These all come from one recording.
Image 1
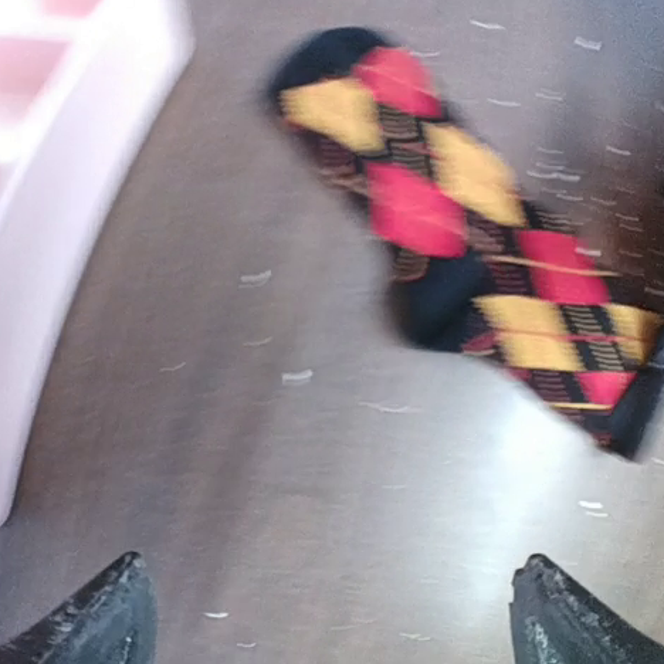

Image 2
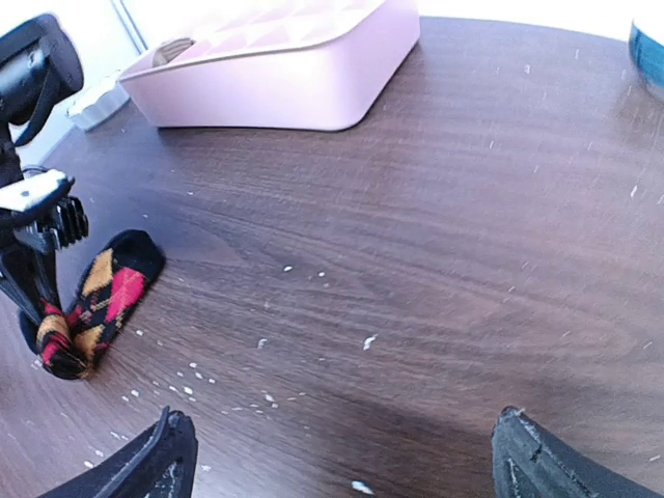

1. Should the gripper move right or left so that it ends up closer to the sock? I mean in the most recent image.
left
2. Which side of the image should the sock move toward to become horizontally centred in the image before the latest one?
left
